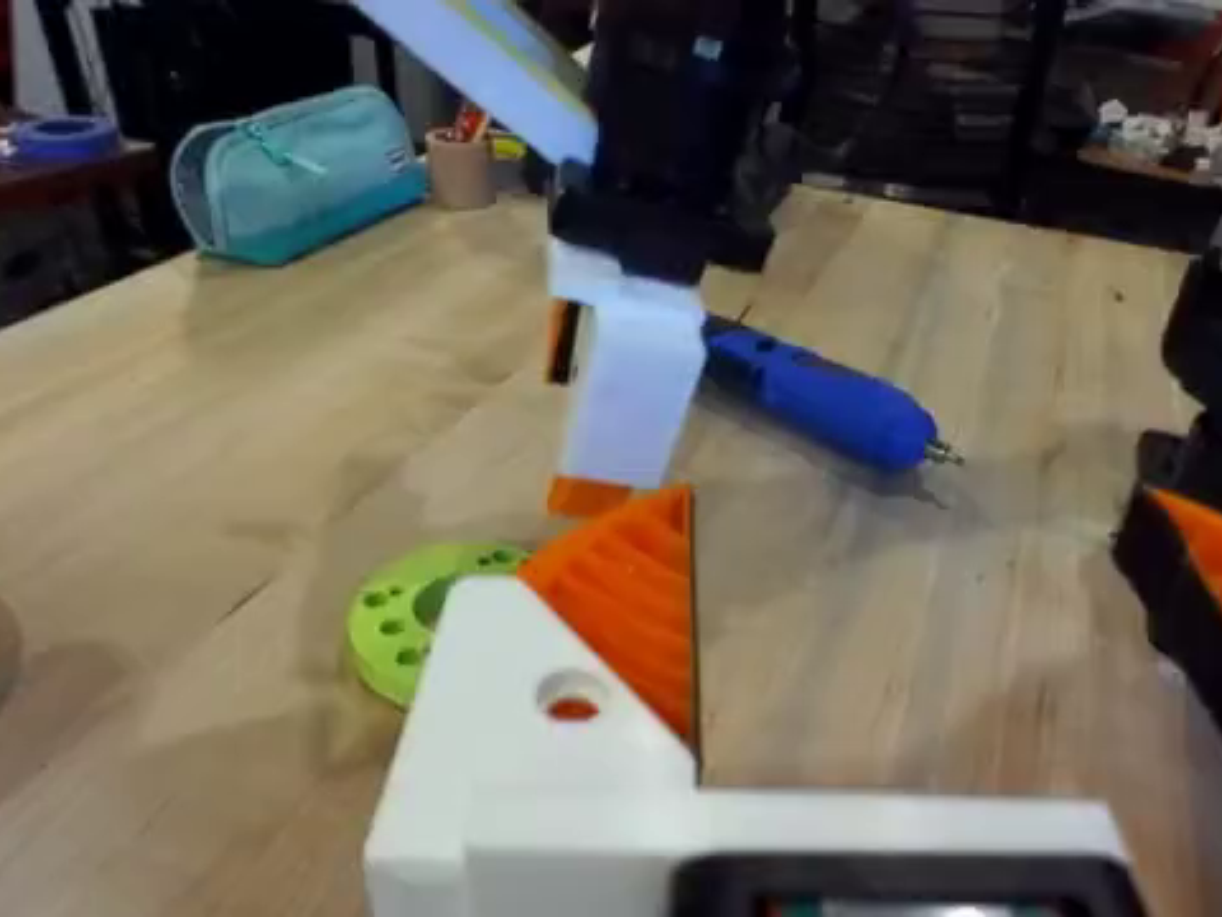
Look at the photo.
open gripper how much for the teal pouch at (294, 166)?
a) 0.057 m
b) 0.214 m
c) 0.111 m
c
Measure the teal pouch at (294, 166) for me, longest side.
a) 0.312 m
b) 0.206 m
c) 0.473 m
b
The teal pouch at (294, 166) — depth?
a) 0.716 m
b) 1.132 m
a
